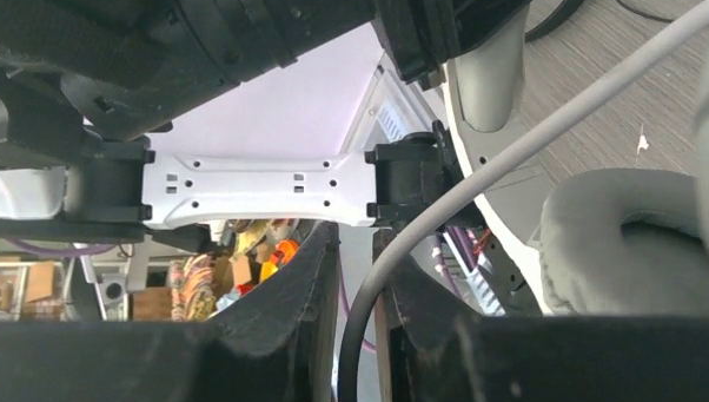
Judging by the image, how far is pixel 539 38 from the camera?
0.48m

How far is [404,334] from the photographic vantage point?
0.07m

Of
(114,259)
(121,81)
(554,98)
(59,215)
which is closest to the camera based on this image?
(121,81)

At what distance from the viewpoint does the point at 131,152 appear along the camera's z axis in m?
0.43

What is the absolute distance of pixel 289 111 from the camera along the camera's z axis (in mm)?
780

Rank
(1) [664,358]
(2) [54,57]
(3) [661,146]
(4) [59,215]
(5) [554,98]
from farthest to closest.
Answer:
(5) [554,98]
(4) [59,215]
(3) [661,146]
(2) [54,57]
(1) [664,358]

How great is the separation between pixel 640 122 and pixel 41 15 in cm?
40.2

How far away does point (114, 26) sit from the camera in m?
0.15

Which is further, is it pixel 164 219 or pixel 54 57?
pixel 164 219

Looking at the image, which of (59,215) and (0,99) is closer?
(0,99)

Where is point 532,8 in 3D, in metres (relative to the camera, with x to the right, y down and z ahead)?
(0.177, -0.191, 0.493)

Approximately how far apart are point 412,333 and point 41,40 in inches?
4.78

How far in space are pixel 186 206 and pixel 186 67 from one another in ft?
0.92

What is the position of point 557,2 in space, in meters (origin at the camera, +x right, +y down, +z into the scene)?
(0.191, -0.186, 0.464)

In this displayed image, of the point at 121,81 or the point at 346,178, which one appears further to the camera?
the point at 346,178

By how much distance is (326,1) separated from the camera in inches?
6.56

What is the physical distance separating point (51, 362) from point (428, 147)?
0.44 metres

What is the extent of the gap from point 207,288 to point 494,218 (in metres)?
3.49

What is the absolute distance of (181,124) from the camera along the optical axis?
73.8 cm

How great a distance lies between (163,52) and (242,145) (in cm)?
64.3

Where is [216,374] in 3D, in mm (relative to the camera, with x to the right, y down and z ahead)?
(-11, 14, 41)

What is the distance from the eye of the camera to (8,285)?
11.488ft

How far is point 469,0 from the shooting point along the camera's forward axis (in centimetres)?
18.8
